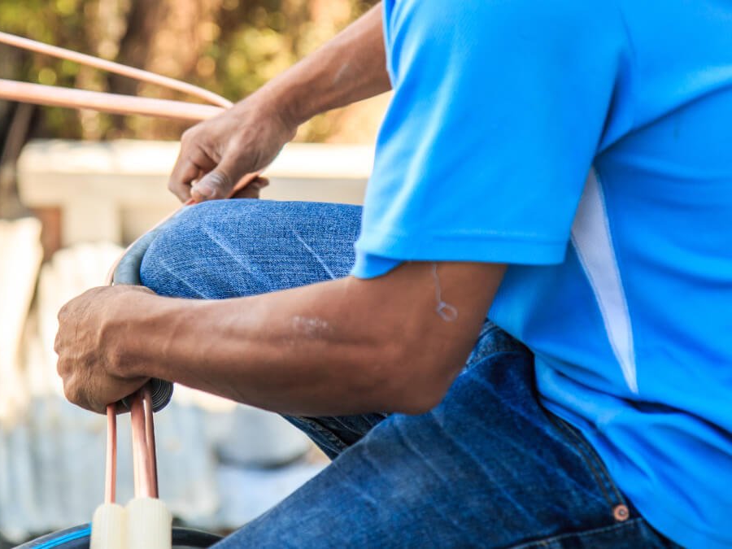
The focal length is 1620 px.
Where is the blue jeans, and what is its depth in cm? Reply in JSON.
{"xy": [398, 453], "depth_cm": 137.2}
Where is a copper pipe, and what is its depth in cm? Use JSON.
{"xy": [96, 63], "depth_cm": 166.1}
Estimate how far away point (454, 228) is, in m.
1.216
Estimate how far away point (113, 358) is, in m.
1.397
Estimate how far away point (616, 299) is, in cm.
129.1
